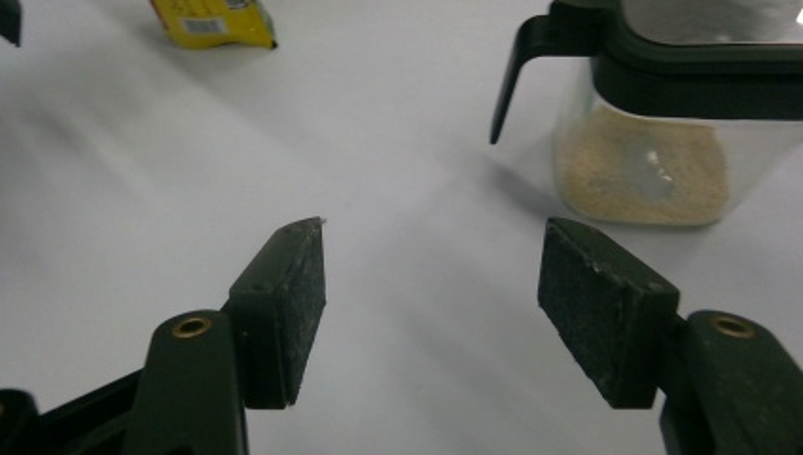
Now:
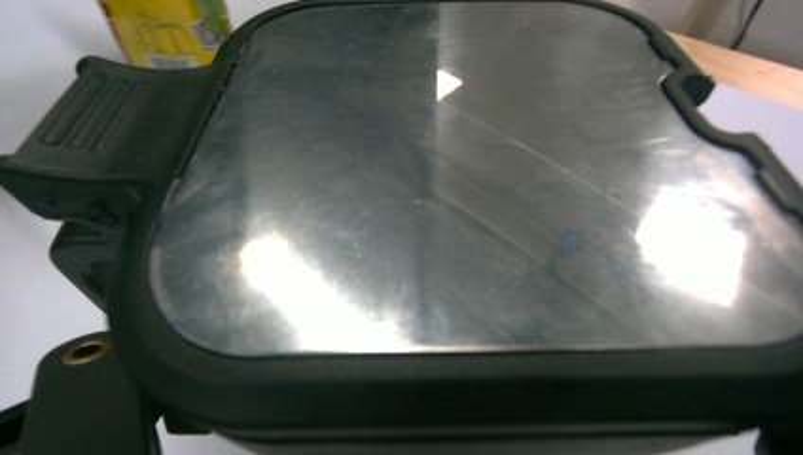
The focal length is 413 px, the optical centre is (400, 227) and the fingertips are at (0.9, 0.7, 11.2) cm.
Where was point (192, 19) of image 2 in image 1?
out of view
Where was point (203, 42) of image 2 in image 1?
[228, 2]
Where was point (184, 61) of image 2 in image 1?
[214, 21]
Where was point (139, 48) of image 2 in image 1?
[173, 12]
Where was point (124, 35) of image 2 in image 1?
[159, 2]
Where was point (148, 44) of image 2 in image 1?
[181, 8]
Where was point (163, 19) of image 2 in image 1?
out of view
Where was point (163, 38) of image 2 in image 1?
[195, 2]
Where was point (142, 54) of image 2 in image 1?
[177, 17]
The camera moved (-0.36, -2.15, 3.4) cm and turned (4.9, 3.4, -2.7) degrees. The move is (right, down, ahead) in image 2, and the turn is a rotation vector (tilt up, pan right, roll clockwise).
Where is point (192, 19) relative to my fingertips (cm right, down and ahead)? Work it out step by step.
Same point in image 1: out of view, so can't triangulate
Depth ≈ 22.5 cm
Right of the camera ≈ -11.5 cm
Down from the camera ≈ -11.4 cm
From the fingertips = (right, down, depth) - fingertips = (-11.5, -11.4, 22.5) - (0.9, 0.7, 11.2) = (-12.4, -12.1, 11.3) cm
Between the fingers? no
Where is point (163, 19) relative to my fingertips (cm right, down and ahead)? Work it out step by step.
Same point in image 1: out of view, so can't triangulate
Depth ≈ 22.4 cm
Right of the camera ≈ -13.0 cm
Down from the camera ≈ -11.4 cm
From the fingertips = (right, down, depth) - fingertips = (-13.0, -11.4, 22.4) - (0.9, 0.7, 11.2) = (-13.9, -12.1, 11.2) cm
Between the fingers? no
